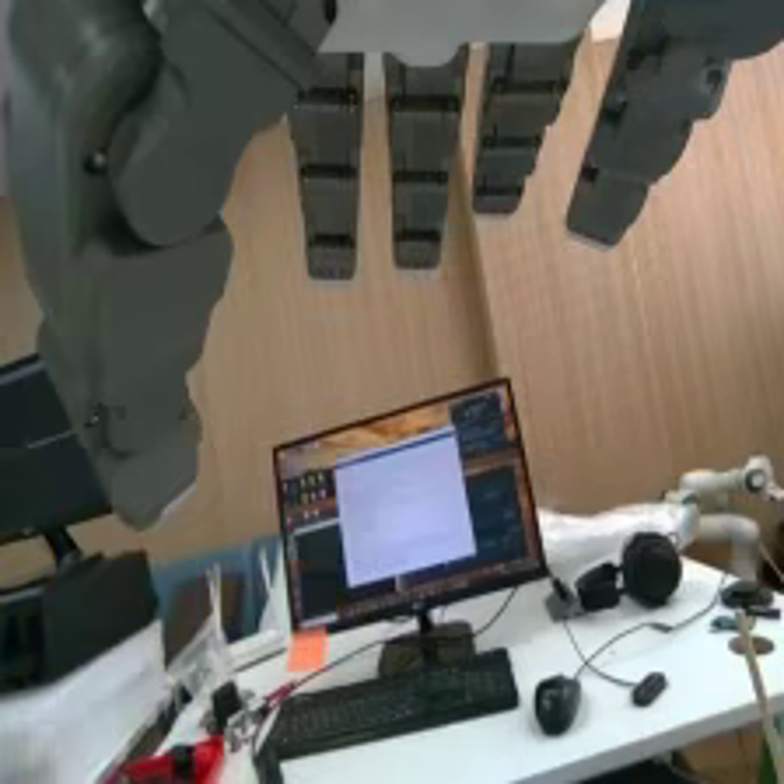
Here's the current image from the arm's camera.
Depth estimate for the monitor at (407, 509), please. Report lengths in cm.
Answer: 99.8 cm
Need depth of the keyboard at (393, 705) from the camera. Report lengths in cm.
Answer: 80.6 cm
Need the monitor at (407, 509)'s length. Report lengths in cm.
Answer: 52.0 cm
